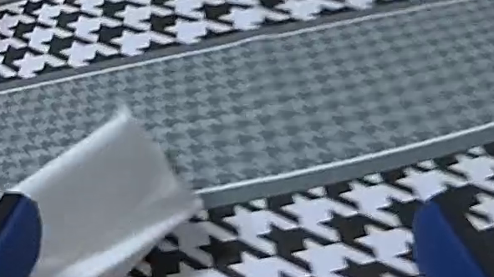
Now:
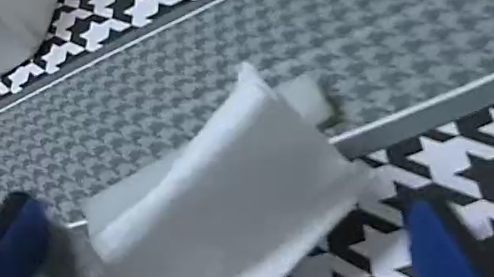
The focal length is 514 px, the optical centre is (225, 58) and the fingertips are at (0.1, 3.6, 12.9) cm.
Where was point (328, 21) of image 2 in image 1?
[182, 108]
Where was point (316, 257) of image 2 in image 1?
out of view
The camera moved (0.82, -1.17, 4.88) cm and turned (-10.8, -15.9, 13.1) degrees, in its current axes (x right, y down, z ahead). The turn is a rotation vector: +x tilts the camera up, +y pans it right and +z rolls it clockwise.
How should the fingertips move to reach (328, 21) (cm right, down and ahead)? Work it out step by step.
In image 1: (182, 108)
Lens distortion: too large to triangulate
Estimated depth ~ 21.0 cm
Right of the camera = (x - centre x) * depth / focal length = (328 - 225) * 21.0 / 514 = 4.2 cm
Down from the camera = (y - centre y) * depth / focal length = (21 - 58) * 21.0 / 514 = -1.5 cm
From the fingertips = (right, down, depth) - fingertips = (4.2, -1.5, 21.0) - (0.1, 3.6, 12.9) = (4.1, -5.1, 8.1) cm
Between the fingers? no
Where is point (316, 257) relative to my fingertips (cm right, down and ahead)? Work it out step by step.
In image 1: out of view, so can't triangulate
Estimated depth ~ 14.8 cm
Right of the camera ~ 2.8 cm
Down from the camera ~ 6.1 cm
From the fingertips = (right, down, depth) - fingertips = (2.8, 6.1, 14.8) - (0.1, 3.6, 12.9) = (2.7, 2.5, 1.9) cm
Between the fingers? no
